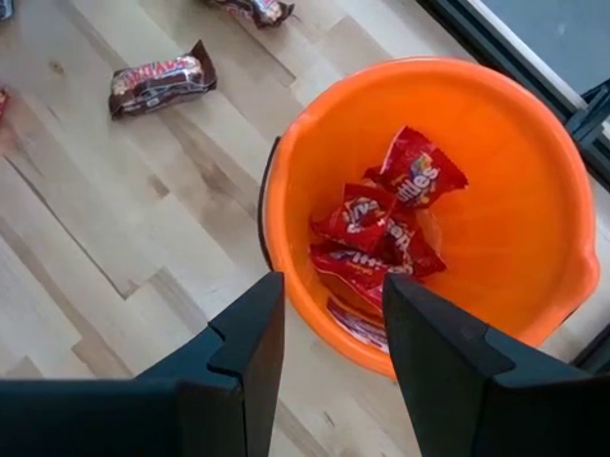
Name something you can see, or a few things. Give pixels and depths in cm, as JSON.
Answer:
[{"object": "orange bucket", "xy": [511, 154], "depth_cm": 24.1}]

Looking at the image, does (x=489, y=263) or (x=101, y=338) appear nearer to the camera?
(x=489, y=263)

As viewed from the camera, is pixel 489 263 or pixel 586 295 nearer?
pixel 586 295

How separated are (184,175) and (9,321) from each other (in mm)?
186

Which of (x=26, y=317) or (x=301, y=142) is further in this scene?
(x=26, y=317)

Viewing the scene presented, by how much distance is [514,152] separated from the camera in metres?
0.24

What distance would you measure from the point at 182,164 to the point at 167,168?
0.01m

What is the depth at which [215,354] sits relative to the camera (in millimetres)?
65

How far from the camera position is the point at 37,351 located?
334 millimetres

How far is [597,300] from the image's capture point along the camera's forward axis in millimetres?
332

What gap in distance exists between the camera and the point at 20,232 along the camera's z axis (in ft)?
1.13

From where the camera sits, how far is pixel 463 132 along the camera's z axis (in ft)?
0.84

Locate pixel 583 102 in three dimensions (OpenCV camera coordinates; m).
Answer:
(0.234, -0.106, 0.343)

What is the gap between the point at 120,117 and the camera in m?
0.35

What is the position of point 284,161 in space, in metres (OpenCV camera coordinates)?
(-0.011, -0.033, 0.207)

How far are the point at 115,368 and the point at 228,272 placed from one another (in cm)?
11.9

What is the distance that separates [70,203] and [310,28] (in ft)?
0.84

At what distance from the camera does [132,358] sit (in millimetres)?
333
